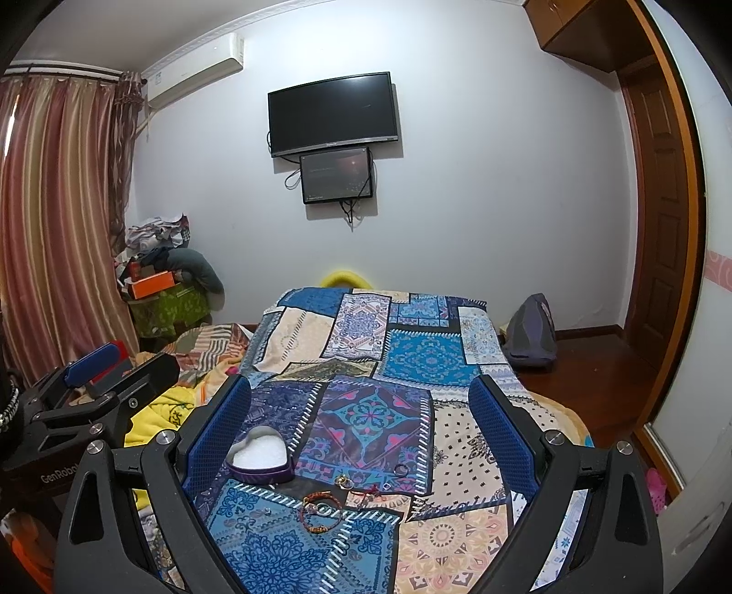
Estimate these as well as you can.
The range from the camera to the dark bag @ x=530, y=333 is 1.35 meters.
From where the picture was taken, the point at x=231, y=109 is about 1.40 meters away.
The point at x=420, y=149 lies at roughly 1.37 meters from the camera.
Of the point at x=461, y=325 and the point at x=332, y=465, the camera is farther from the point at x=461, y=325.
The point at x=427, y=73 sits 1.19 meters from the camera.
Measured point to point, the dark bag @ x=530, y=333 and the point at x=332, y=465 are 1.41 meters apart.
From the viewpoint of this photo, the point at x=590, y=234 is 1.33 meters away.
